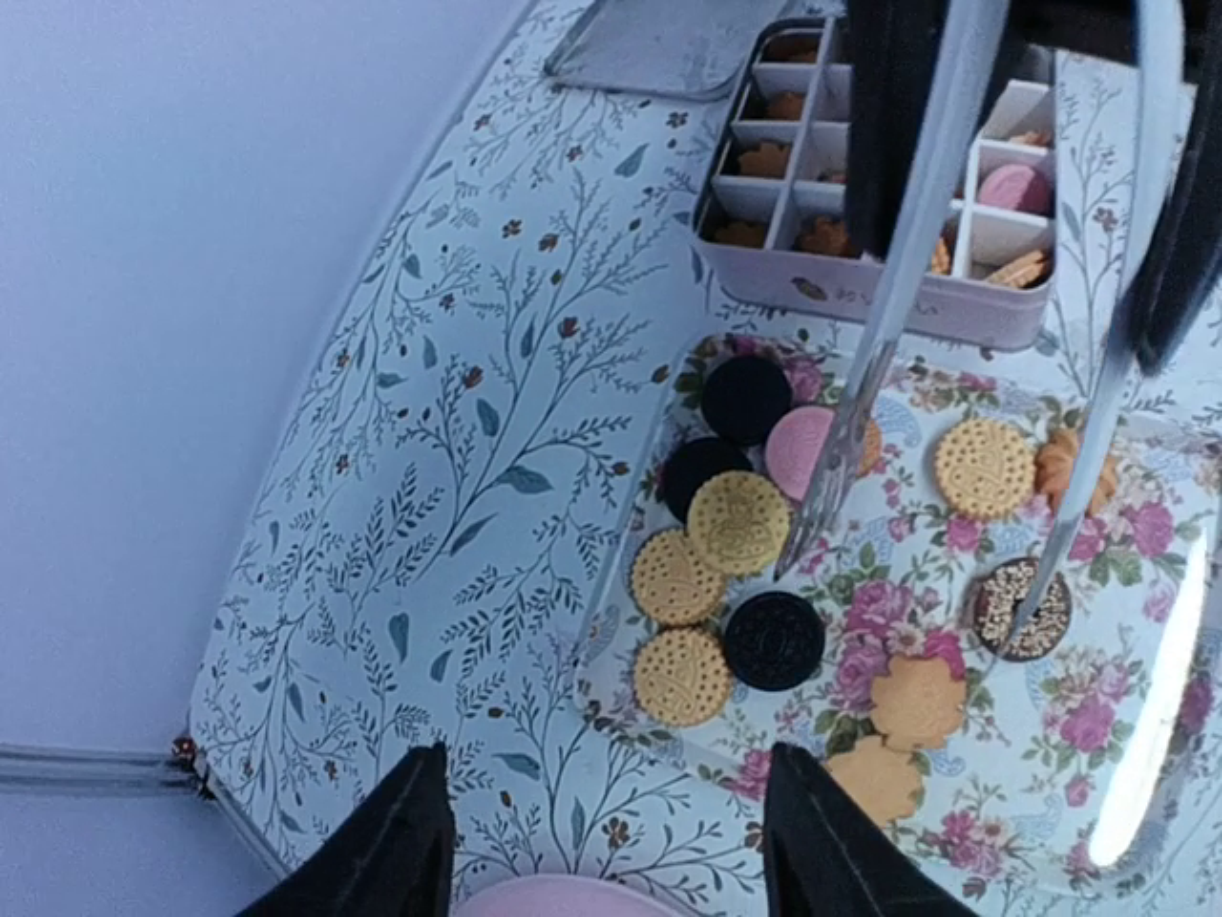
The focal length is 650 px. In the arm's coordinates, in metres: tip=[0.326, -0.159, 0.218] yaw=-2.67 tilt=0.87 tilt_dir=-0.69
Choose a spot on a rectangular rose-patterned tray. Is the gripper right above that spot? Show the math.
Rectangular rose-patterned tray: at (1119, 528)
Spot straight below the gripper: (804, 701)
Offset right in the picture ~ 0.156 m
Offset up in the picture ~ 0.060 m
Picture right, in the arm's axes = (cos(yaw), sin(yaw)) = (cos(-2.67), sin(-2.67)) = (-0.891, -0.454)
Picture up, in the arm's axes = (-sin(yaw), cos(yaw)) = (0.454, -0.891)
Move = offset right * picture right + offset up * picture up = 0.156 * (-0.891, -0.454) + 0.060 * (0.454, -0.891) = (-0.112, -0.124) m
Target = tip + move = (0.326, -0.159) + (-0.112, -0.124) = (0.214, -0.283) m
Length of the move = sqrt((-0.112)**2 + (-0.124)**2) = 0.167 m
Lined up (within 0.02 m)? 0.167 >= 0.02, so no
